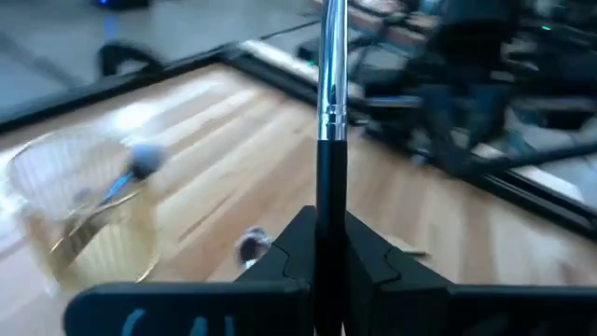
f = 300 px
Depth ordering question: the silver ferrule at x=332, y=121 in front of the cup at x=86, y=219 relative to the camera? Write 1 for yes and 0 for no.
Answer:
1
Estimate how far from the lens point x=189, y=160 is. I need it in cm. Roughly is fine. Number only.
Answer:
36
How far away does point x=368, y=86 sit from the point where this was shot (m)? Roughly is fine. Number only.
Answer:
0.30
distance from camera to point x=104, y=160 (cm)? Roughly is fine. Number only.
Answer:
22
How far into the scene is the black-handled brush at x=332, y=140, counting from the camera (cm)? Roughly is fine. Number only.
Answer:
8
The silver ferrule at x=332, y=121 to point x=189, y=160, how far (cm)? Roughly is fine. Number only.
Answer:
32
